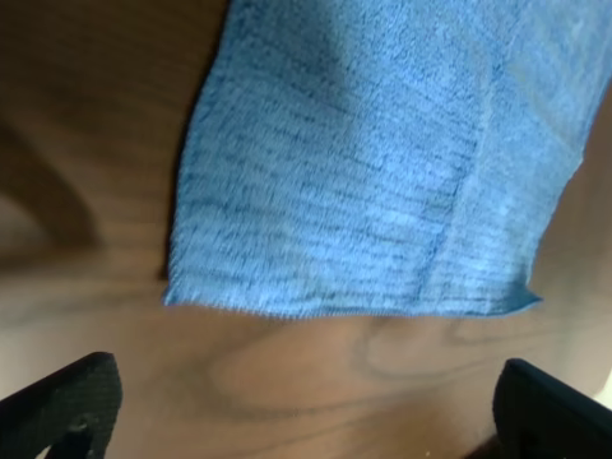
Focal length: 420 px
Prompt: What's the distance to point 490,328 from the camera position (cm)? Return JSON.
Response: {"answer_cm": 32.5}

Prompt: Any idea how far point 75,404 is from point 181,323 (cm)? Return JSON.
Response: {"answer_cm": 6.4}

Prompt: Of point 536,361 and point 170,219, which has the smaller depth? Return JSON.
Response: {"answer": "point 170,219"}

